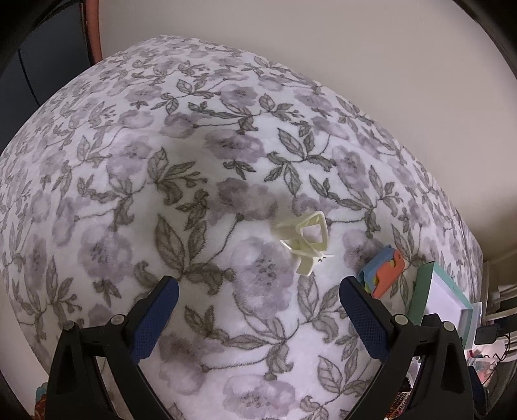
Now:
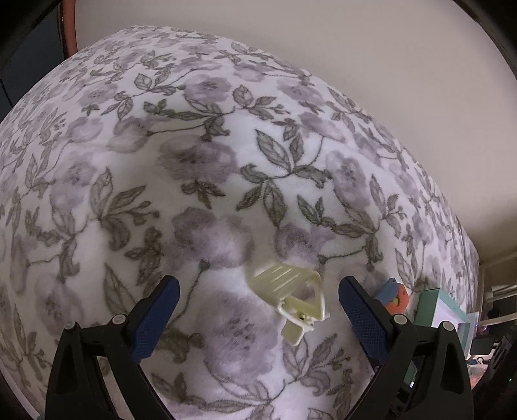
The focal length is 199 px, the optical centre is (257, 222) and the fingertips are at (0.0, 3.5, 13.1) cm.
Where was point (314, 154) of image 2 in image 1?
[323, 147]
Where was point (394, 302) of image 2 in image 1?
[390, 263]
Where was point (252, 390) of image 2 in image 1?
[270, 326]
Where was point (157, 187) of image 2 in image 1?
[204, 163]
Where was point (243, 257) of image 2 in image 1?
[268, 213]
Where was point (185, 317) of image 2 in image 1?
[222, 255]
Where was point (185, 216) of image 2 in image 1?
[227, 183]
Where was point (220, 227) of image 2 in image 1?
[252, 192]
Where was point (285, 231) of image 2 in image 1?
[300, 199]
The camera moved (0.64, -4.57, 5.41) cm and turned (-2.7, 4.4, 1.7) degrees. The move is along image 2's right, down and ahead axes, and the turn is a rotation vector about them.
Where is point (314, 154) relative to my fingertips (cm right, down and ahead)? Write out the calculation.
Same point in image 1: (323, 147)
Lens distortion: too large to triangulate
Depth ~ 20.7 cm
Right of the camera ~ 6.3 cm
Down from the camera ~ -7.5 cm
From the fingertips = (right, down, depth) - fingertips = (6.3, -7.5, 20.7) - (0.0, 3.5, 13.1) = (6.3, -11.0, 7.6) cm
Between the fingers? no
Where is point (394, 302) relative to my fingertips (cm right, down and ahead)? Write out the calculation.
Same point in image 1: (390, 263)
Lens distortion: too large to triangulate
Depth ~ 15.1 cm
Right of the camera ~ 13.5 cm
Down from the camera ~ 8.0 cm
From the fingertips = (right, down, depth) - fingertips = (13.5, 8.0, 15.1) - (0.0, 3.5, 13.1) = (13.5, 4.5, 2.0) cm
Between the fingers? no
